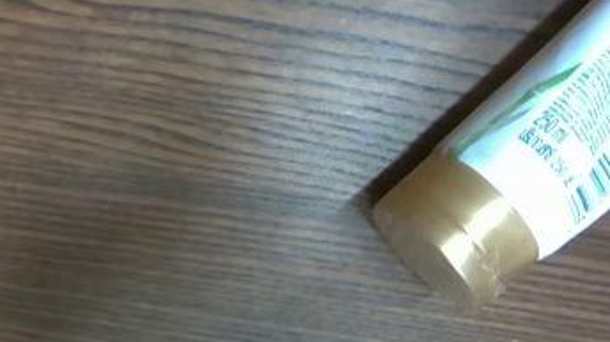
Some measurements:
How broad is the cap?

4.5 cm.

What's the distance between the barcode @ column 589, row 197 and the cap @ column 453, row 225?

4.4 cm.

